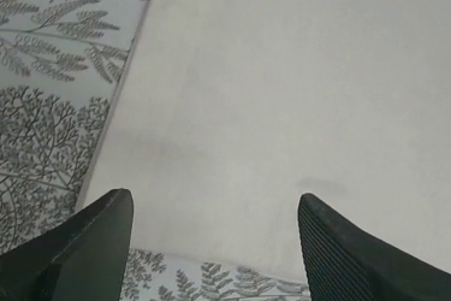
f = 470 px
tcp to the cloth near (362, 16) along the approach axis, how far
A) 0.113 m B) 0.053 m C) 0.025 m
A)
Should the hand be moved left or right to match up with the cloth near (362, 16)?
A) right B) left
A)
